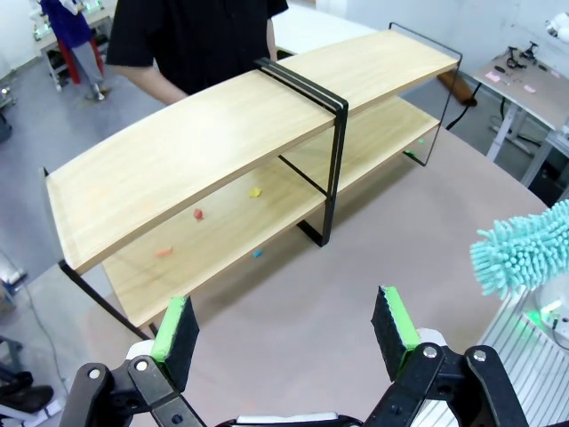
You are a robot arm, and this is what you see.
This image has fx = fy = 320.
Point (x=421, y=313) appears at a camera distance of 60.2 cm.
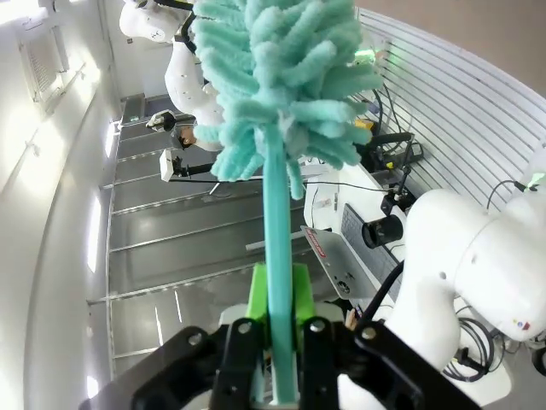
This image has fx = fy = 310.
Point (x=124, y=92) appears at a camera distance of 600.9 cm.
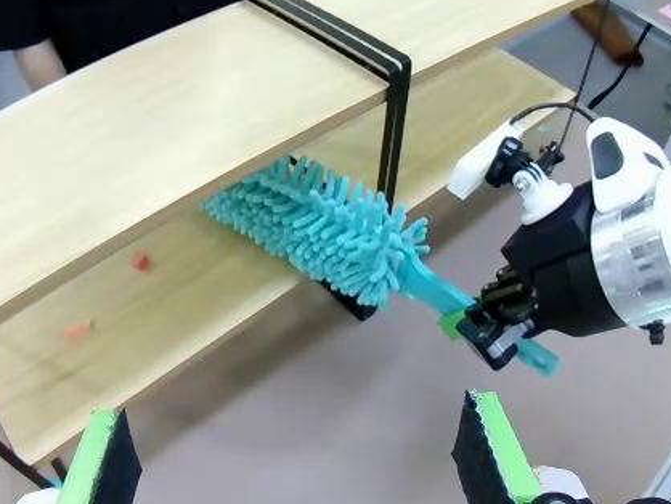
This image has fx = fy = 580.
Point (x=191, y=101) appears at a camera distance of 42.6 cm.
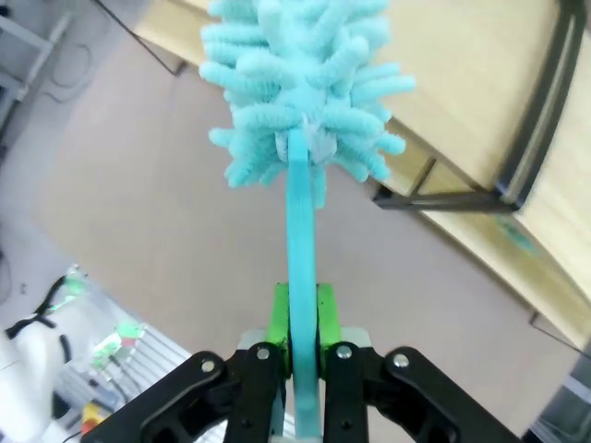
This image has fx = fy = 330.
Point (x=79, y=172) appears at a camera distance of 53.0 cm.
